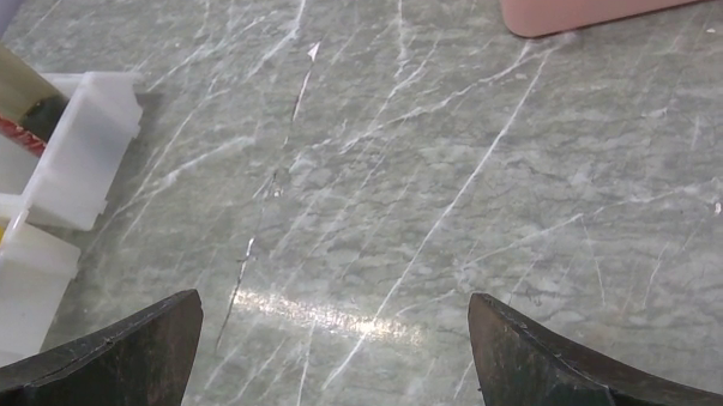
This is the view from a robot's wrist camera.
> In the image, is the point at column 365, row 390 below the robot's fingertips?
Yes.
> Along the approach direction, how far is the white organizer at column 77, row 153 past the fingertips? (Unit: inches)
10.4 inches in the pointing direction.
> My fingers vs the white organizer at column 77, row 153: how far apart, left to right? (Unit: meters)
Around 0.250 meters left.
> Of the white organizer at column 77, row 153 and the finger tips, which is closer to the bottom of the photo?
The finger tips are closer to the bottom edge than the white organizer at column 77, row 153.
